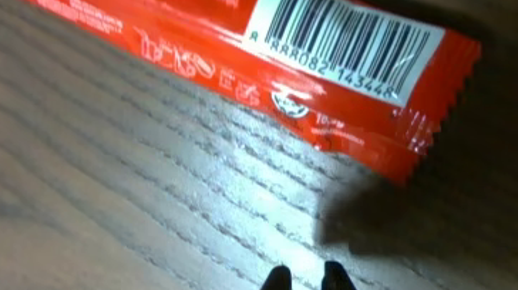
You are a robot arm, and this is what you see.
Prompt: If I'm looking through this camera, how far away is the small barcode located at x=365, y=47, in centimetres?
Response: about 8.1 centimetres

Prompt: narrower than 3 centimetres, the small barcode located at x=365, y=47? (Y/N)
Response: Y

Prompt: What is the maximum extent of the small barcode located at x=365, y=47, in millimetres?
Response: about 32 millimetres

